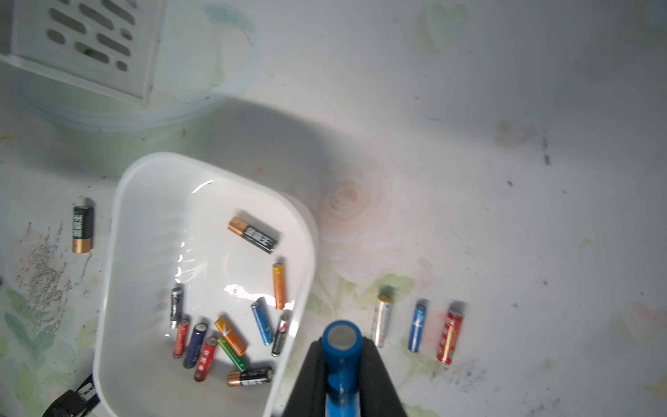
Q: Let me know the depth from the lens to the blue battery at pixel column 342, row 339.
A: 0.081 metres.
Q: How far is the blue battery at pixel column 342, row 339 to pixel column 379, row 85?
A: 0.199 metres.
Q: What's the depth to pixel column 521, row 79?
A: 0.194 metres.
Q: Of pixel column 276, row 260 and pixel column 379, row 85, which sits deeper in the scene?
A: Pixel column 276, row 260.
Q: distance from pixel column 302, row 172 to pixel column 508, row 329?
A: 0.244 metres.
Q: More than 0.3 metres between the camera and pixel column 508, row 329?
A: Nope.
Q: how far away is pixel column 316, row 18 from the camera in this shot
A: 0.209 metres.
